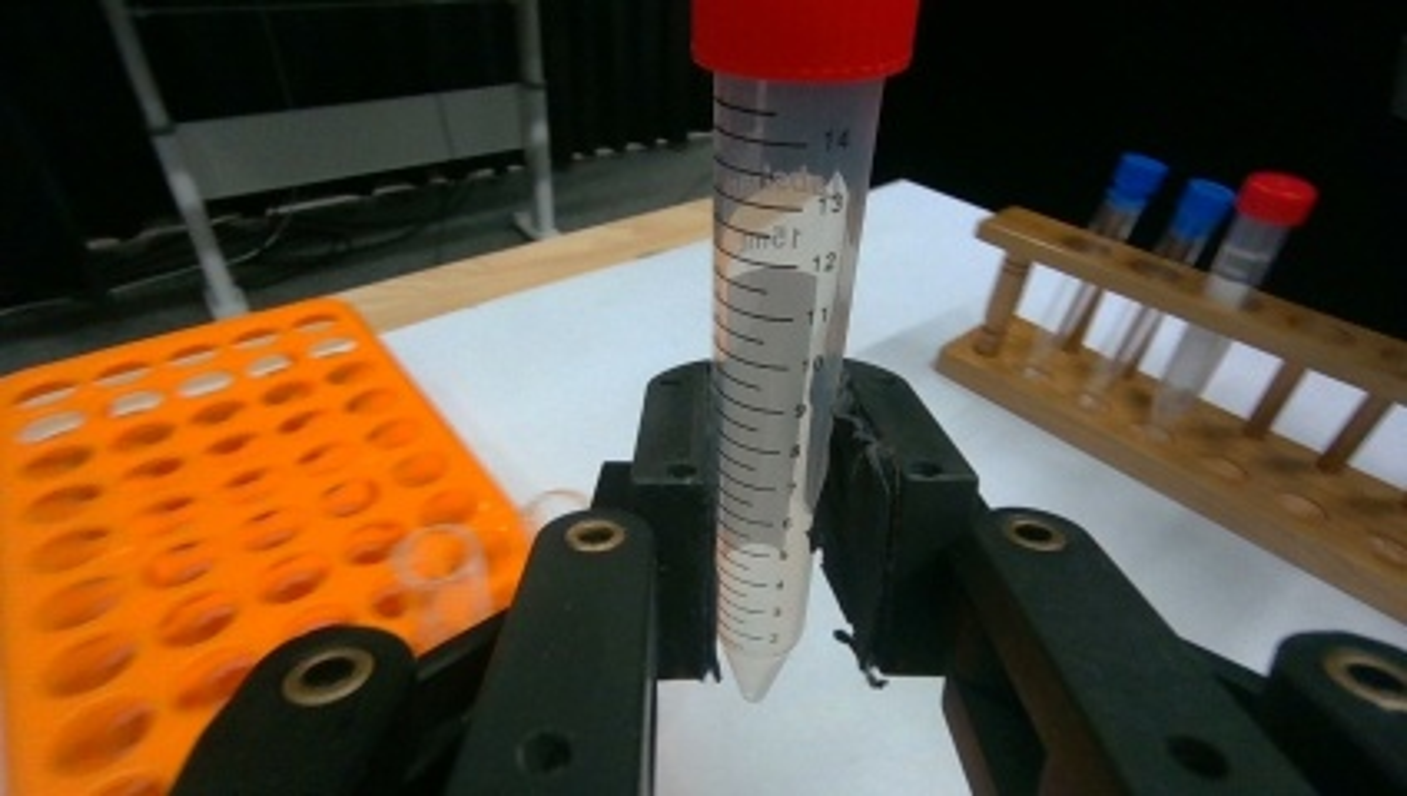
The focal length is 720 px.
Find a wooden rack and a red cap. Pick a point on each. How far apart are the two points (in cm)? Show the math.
Wooden rack: at (1282, 489), depth ≈ 30.3 cm
Red cap: at (768, 41), depth ≈ 5.8 cm
Offset in the image plane ≈ 25.0 cm
Depth offset = 30.3 − 5.8 = 24.5 cm
Total distance = √(offset in the image plane² + depth offset²) = √(25.0² + 24.5²) = 35.0 cm
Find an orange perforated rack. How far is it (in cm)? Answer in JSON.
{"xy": [230, 452], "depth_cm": 23.6}
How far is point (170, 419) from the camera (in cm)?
24.7
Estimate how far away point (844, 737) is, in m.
0.219
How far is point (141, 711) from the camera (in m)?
0.165
